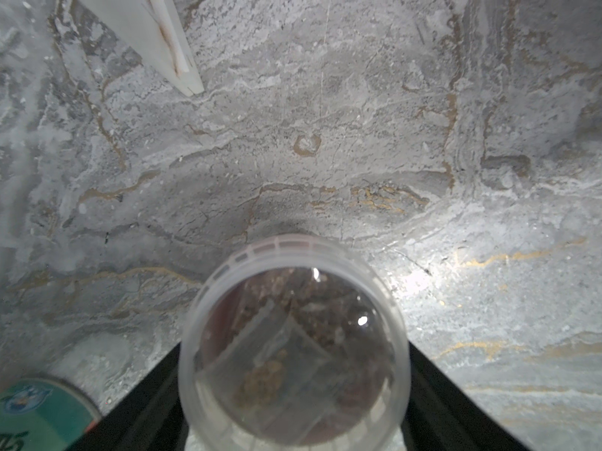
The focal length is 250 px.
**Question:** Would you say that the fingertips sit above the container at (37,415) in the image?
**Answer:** Yes

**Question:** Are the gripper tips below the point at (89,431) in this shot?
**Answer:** No

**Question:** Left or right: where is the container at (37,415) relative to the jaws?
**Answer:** Left

